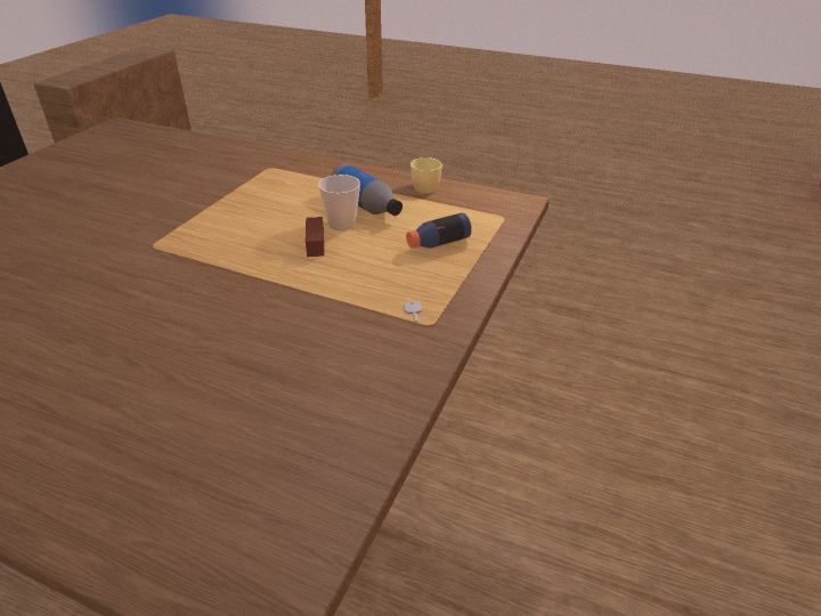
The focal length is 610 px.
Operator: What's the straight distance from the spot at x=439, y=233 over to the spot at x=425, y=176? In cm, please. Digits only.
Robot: 22.4
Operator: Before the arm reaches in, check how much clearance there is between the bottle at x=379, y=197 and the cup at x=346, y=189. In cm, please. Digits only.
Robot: 1.8
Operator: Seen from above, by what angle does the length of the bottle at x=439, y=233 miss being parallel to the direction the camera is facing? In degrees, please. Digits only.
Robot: 61
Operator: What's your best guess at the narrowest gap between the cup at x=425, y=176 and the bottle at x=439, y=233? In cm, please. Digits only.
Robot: 16.0
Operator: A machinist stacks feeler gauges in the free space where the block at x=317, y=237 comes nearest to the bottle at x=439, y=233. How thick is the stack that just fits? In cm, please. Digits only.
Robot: 14.9
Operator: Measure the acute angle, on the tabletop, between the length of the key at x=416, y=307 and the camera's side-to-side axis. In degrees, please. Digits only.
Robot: 81
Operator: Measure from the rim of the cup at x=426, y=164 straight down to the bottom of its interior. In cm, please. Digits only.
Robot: 5.3
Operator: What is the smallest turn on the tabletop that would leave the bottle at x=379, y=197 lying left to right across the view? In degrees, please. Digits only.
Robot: 49
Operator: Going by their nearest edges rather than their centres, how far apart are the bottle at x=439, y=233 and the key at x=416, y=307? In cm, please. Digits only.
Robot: 14.3
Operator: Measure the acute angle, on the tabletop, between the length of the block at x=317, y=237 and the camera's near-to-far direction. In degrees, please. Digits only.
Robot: 7
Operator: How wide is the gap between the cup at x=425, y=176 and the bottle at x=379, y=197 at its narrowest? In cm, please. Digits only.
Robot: 8.4
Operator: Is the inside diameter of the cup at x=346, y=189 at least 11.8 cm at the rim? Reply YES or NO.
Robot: NO
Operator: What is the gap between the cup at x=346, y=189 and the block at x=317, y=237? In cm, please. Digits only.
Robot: 1.2
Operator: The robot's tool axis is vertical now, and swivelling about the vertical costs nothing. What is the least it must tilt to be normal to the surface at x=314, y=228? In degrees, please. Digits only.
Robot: 0
